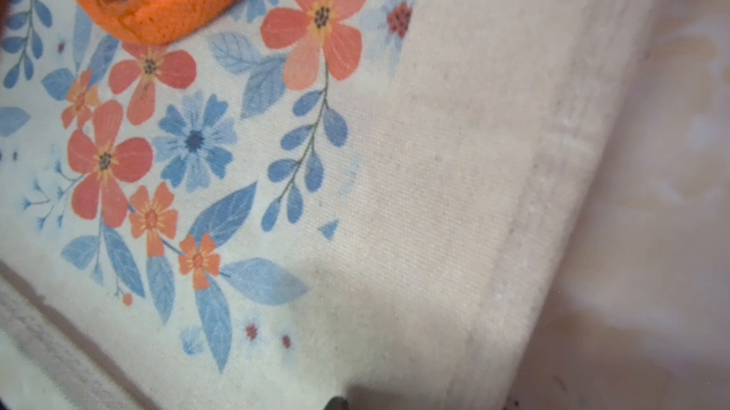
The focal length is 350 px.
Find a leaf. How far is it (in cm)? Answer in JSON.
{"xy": [256, 276], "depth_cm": 11.1}
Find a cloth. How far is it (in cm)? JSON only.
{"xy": [277, 204], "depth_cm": 11.0}
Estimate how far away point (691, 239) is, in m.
0.083
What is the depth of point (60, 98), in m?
0.148
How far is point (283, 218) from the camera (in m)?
0.109
